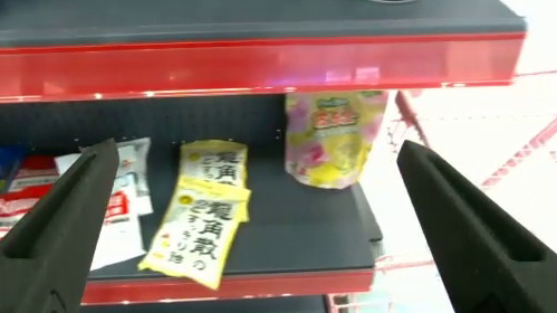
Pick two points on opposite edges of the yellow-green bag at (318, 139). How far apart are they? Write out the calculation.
Actual span ≈ 15.2 cm
Opposite edges: (286, 139), (374, 139)
Span in pixels = 374 - 286 = 88 px
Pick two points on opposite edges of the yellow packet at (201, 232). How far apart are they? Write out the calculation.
Actual span ≈ 12.3 cm
Opposite edges: (164, 217), (230, 244)
Span in pixels = √((230 - 164)² + (244 - 217)²) = 71 px
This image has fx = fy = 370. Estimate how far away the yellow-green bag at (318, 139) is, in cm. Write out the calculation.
Distance = focal length · actual span / span in pixels = 370 · 15.2 / 88 = 63.9 cm
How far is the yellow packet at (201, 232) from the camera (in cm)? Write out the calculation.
Distance = focal length · actual span / span in pixels = 370 · 12.3 / 71 = 64.1 cm
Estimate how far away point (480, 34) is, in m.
0.27
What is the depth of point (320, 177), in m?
0.67
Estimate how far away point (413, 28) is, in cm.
26.8
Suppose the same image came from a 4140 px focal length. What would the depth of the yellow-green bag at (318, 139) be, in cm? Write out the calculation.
Distance = focal length · actual span / span in pixels = 4140 · 15.2 / 88 = 715.1 cm
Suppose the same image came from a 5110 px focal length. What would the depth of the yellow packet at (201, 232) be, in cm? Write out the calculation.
Distance = focal length · actual span / span in pixels = 5110 · 12.3 / 71 = 885.3 cm
